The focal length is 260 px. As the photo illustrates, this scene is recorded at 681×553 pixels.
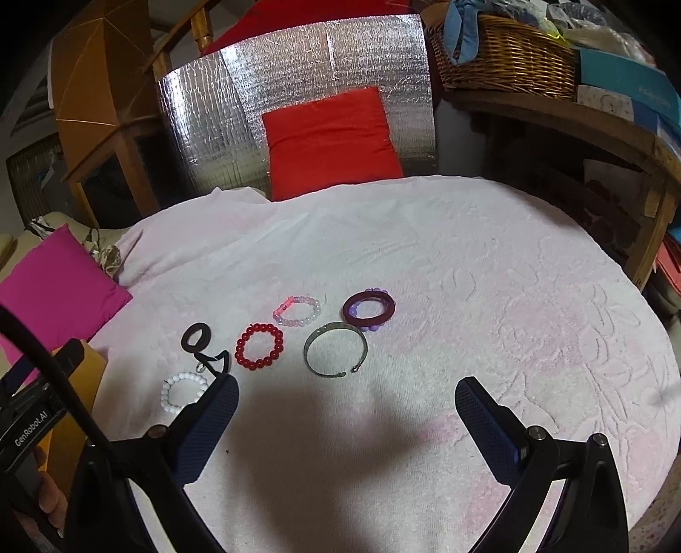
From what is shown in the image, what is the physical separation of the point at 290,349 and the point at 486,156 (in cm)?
107.4

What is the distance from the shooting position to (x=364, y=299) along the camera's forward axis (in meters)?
0.296

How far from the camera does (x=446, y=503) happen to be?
0.447 ft

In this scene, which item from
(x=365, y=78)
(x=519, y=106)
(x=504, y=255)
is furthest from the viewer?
(x=365, y=78)

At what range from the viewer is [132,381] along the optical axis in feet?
0.874

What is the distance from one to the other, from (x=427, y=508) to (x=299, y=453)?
112 mm

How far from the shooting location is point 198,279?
424mm

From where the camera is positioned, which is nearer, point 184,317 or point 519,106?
point 184,317

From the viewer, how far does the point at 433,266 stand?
1.071 feet

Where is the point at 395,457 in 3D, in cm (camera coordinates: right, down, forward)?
(3.9, 12.0, 17.3)

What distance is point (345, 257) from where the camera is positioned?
0.370 metres

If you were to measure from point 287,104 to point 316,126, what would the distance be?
175 millimetres

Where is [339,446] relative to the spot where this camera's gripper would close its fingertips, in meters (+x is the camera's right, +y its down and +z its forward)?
(-0.006, 0.080, 0.058)

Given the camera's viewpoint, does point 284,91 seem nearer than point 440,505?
No

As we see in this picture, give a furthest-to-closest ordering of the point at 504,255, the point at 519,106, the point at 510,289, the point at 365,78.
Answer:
1. the point at 365,78
2. the point at 519,106
3. the point at 504,255
4. the point at 510,289

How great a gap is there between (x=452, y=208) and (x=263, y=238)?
14.41 inches

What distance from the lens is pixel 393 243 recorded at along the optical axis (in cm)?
38.0

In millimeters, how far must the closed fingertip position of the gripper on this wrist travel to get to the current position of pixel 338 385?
108

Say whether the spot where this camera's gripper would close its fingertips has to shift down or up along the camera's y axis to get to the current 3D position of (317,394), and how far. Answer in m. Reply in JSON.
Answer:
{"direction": "down", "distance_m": 0.049}

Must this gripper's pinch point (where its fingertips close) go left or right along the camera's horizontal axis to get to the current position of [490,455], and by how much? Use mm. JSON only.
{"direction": "right", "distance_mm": 50}

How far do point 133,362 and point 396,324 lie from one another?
0.381 m

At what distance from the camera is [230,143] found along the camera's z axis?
2.578 feet

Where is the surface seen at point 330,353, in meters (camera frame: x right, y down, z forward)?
(-0.014, 0.052, 0.257)

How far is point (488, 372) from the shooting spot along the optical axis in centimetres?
20.8

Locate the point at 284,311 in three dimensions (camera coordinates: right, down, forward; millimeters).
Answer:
(-73, 13, 312)

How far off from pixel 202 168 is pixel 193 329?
84.8cm

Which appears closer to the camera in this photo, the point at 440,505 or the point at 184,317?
the point at 440,505
